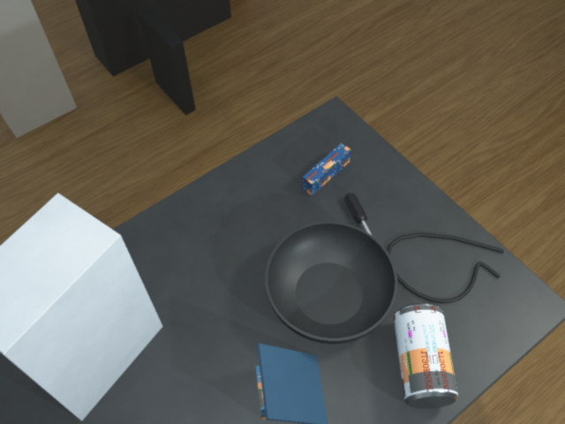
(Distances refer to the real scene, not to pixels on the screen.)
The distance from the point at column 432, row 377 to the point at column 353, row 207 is 294 mm.
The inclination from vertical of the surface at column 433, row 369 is 90 degrees.
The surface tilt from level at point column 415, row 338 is 28 degrees.
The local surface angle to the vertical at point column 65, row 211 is 90 degrees.
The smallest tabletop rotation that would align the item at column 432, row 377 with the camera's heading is 1 degree.
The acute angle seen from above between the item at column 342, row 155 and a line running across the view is 46 degrees.
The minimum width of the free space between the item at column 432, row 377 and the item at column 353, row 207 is 111 mm.
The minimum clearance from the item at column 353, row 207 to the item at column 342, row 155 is 43 mm.
